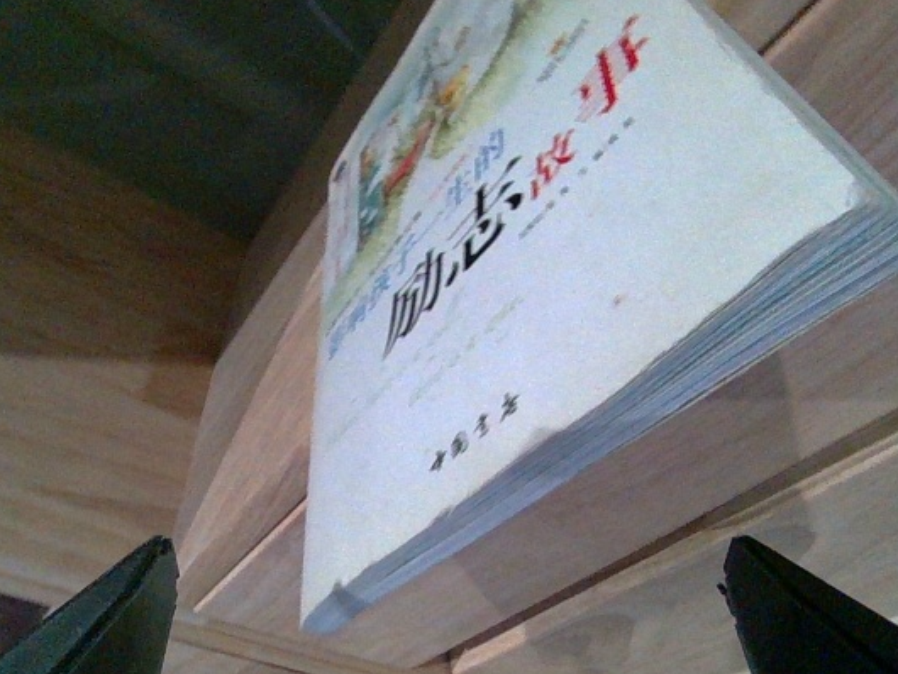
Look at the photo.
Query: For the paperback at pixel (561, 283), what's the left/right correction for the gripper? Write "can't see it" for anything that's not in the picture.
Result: right 2.2 centimetres
